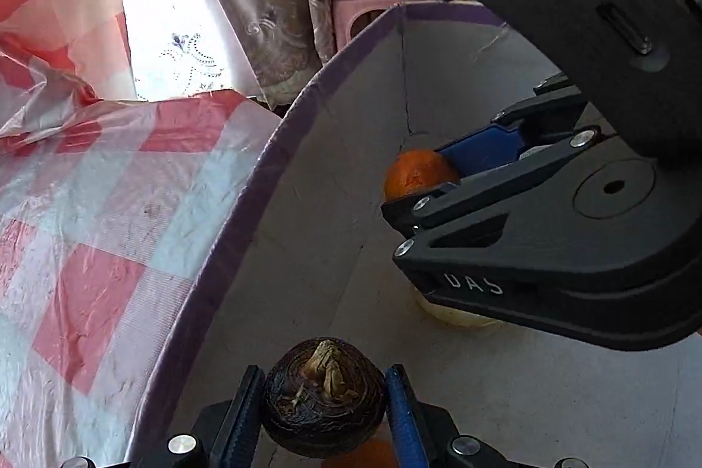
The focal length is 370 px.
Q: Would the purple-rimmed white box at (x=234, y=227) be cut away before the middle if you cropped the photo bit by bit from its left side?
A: yes
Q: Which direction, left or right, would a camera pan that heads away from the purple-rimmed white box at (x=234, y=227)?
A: right
